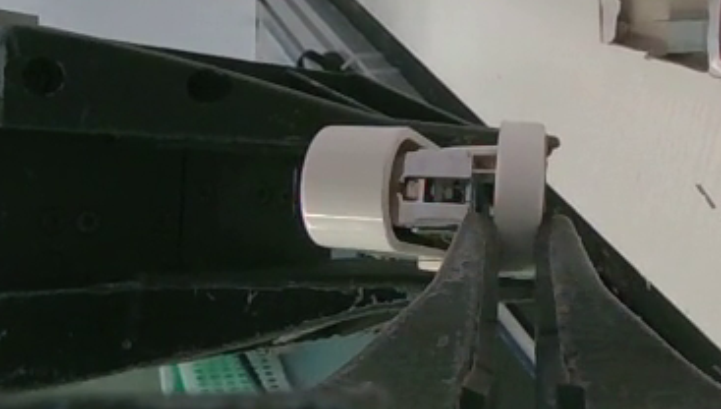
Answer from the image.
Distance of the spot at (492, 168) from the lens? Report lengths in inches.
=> 5.6
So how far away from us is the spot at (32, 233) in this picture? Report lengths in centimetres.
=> 19.7
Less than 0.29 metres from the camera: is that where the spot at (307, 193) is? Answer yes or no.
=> yes
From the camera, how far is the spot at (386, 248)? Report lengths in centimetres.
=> 14.7
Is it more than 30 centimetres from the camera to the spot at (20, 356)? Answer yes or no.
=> no
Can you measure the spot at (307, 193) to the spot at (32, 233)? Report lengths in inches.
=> 3.0
